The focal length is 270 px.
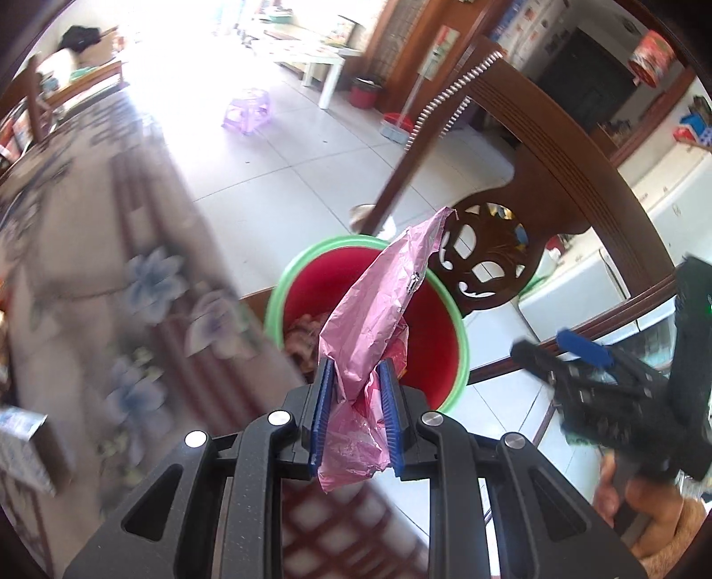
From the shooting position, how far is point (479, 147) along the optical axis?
2.188 metres

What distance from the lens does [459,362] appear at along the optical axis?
31.7cm

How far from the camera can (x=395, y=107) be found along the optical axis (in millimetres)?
1752

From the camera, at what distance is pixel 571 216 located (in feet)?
0.840

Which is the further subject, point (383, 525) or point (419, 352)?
point (419, 352)

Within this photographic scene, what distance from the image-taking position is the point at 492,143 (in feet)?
7.865

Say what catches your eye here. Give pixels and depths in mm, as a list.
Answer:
- pink plastic bag [378,312]: 122 mm

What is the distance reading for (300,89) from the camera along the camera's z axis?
173.9 centimetres

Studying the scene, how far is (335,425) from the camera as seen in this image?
102 millimetres

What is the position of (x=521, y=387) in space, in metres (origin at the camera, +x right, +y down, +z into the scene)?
(0.851, 0.448, 1.175)

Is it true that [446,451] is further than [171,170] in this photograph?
No

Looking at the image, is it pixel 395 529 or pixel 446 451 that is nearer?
pixel 446 451

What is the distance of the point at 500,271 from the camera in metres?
0.376

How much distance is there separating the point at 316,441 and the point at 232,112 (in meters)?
1.826

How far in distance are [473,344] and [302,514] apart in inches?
46.77

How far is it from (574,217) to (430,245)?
289 millimetres

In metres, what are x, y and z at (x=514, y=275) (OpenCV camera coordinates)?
(0.227, -0.036, 0.345)

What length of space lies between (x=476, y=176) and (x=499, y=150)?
1.015 m
